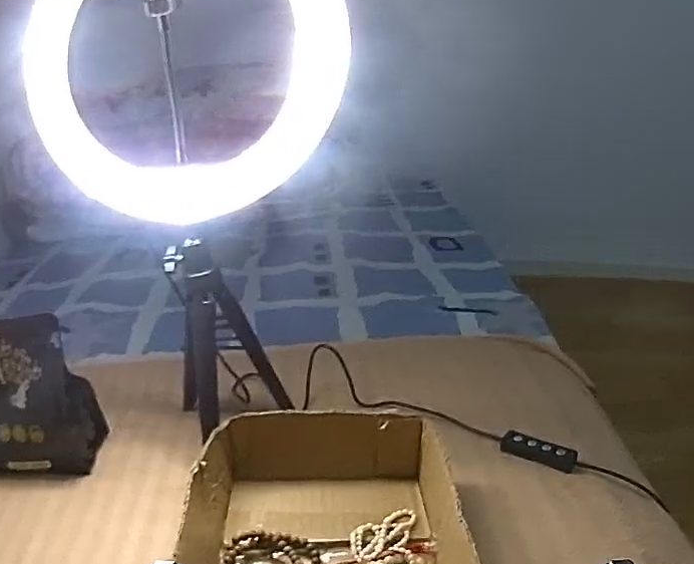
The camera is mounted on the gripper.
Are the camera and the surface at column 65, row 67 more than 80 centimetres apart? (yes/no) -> no
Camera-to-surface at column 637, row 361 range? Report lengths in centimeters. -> 136.6
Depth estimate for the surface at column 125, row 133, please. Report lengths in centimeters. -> 45.4
